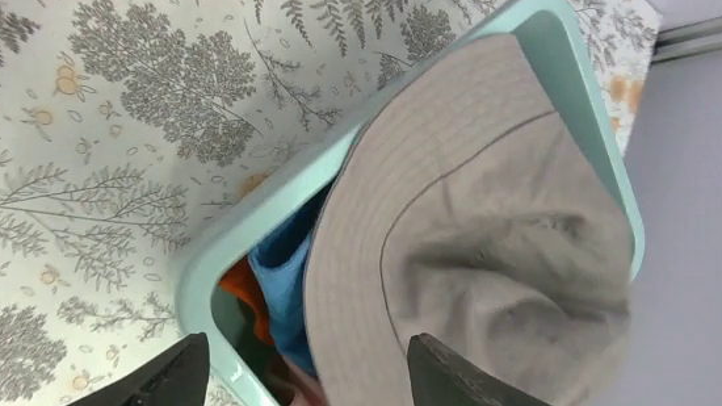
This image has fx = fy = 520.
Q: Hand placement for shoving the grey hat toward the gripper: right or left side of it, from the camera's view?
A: right
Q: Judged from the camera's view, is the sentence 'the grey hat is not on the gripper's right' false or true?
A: false
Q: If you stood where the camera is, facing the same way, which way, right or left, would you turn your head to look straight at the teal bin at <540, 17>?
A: right
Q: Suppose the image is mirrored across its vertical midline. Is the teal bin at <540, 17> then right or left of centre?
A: left
